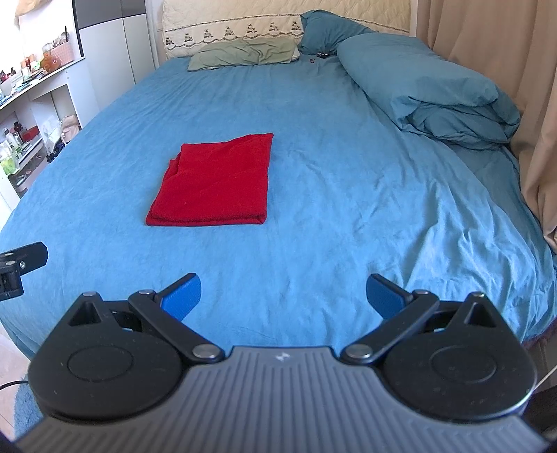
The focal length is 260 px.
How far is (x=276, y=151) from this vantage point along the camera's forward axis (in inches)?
19.26

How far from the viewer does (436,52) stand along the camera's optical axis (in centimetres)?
105.1

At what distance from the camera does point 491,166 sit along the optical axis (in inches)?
24.16

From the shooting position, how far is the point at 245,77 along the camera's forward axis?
104.5 centimetres

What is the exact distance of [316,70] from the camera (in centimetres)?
113.5

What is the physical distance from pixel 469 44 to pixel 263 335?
4.592 ft

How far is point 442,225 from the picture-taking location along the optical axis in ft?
1.148

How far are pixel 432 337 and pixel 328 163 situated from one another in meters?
0.432

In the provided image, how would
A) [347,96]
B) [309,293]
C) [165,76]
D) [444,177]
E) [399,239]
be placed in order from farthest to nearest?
[165,76] → [347,96] → [444,177] → [399,239] → [309,293]

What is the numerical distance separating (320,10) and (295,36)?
269 millimetres

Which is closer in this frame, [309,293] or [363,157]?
[309,293]

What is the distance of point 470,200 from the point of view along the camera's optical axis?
0.405 meters

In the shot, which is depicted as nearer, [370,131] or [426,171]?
[426,171]

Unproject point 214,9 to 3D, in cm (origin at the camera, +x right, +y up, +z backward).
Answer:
(-47.6, 148.9, -133.1)

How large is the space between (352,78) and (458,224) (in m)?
0.878

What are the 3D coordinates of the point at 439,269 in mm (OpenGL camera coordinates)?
(210, -65, -294)

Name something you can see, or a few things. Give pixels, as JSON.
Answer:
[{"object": "beige curtain", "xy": [487, 52]}]

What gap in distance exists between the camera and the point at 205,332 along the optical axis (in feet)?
0.764
